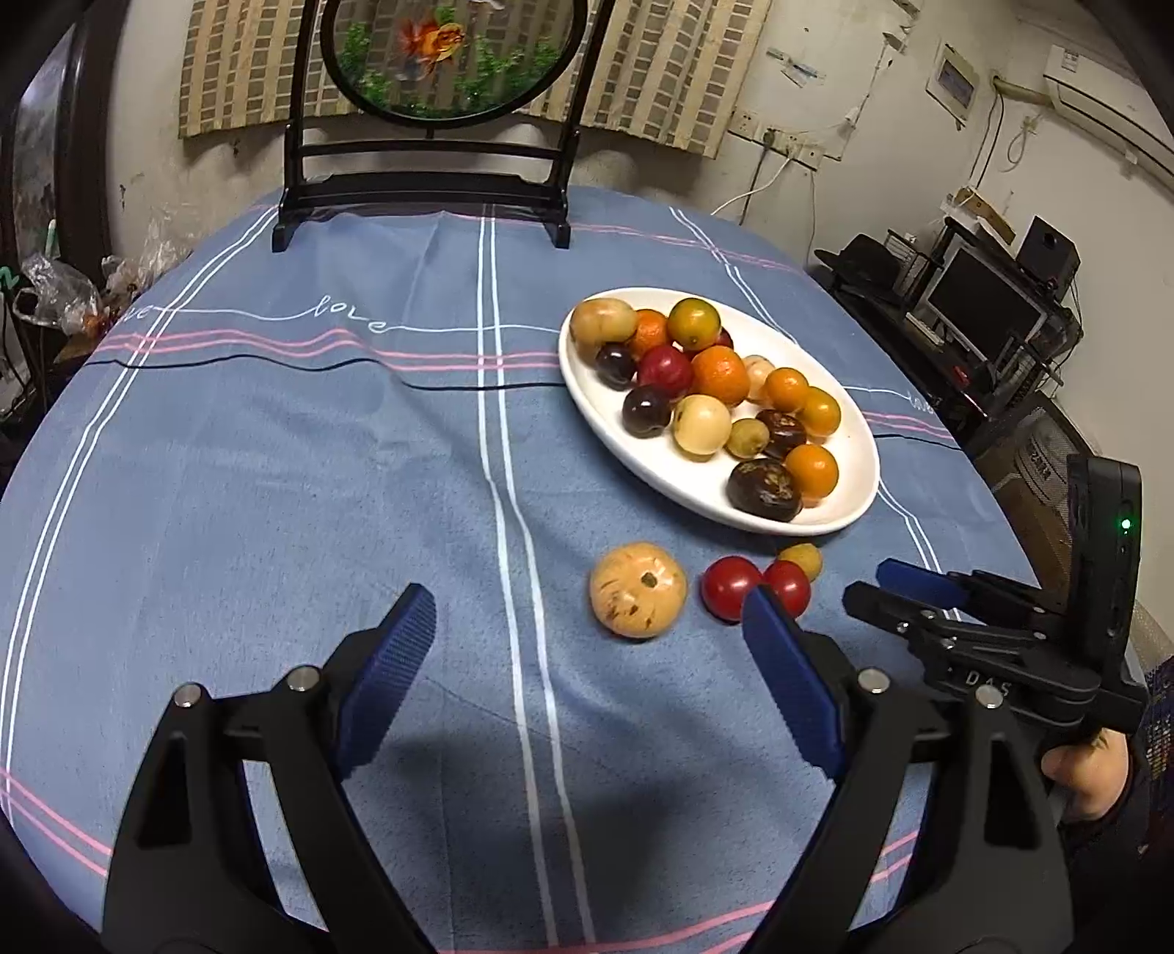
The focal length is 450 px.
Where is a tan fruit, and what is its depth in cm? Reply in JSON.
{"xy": [637, 599], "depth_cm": 18.0}
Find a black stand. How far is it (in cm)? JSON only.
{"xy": [442, 111], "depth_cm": 38.1}
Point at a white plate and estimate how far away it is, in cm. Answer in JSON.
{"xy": [855, 439], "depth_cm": 31.6}
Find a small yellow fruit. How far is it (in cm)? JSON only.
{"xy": [802, 558], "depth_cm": 22.9}
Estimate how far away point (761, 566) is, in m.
0.242
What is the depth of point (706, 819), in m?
0.140
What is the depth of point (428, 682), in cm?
16.0
